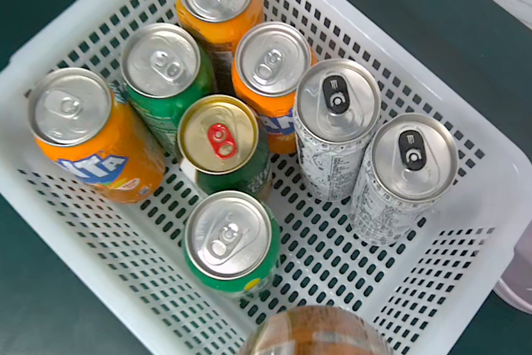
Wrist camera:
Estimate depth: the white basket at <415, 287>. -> It's 36.0cm away.
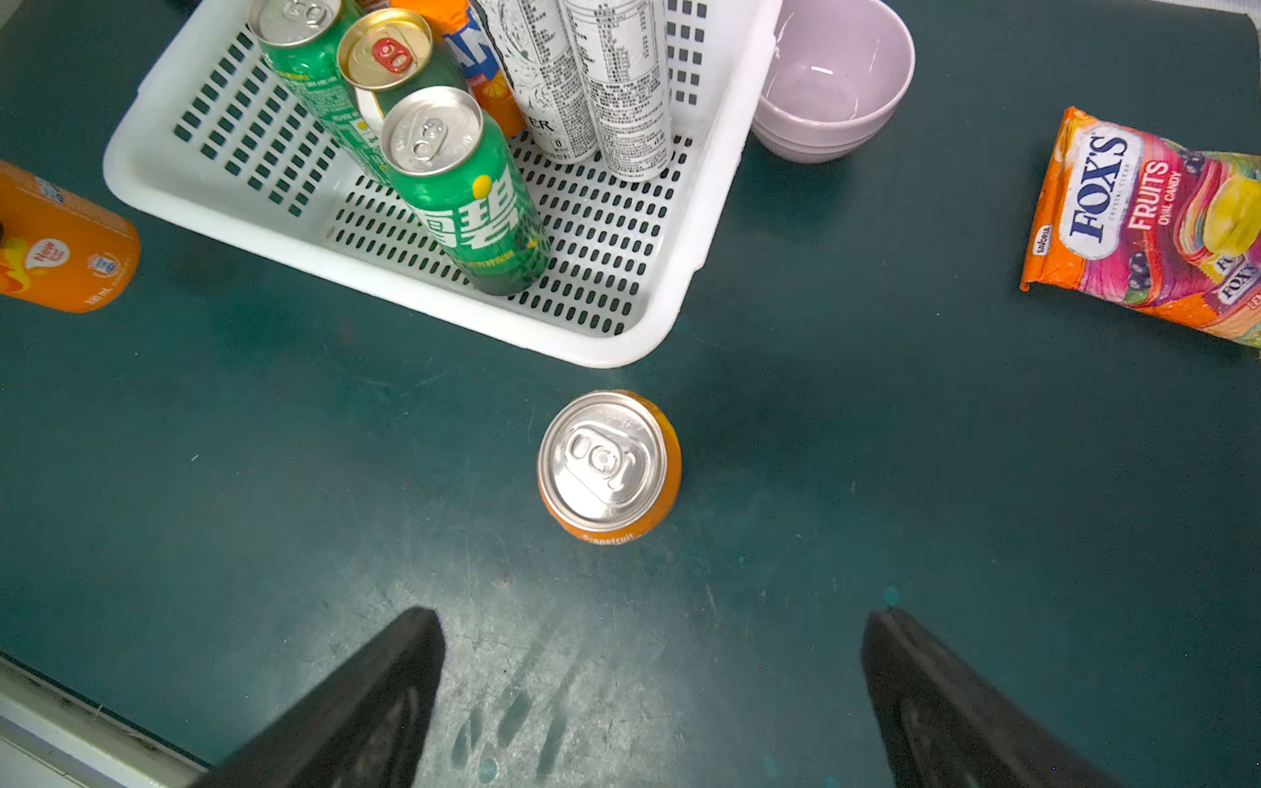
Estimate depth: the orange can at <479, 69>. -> It's 30.5cm away.
